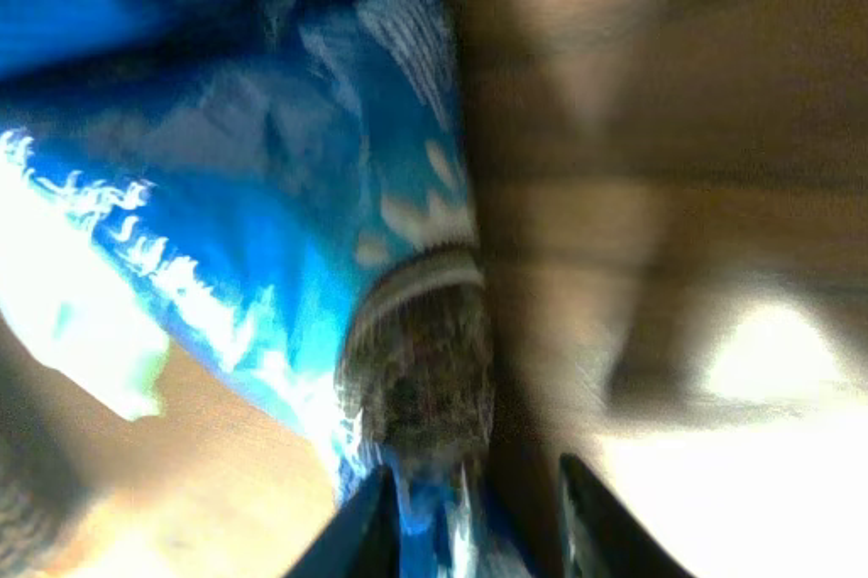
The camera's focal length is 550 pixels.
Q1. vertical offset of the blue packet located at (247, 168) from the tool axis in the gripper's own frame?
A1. up 54 millimeters

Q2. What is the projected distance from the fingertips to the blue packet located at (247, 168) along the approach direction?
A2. approx. 15 millimeters

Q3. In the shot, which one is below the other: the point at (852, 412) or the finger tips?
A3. the finger tips

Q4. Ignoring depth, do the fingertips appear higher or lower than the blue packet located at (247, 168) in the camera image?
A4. lower

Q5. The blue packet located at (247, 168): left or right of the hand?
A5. left

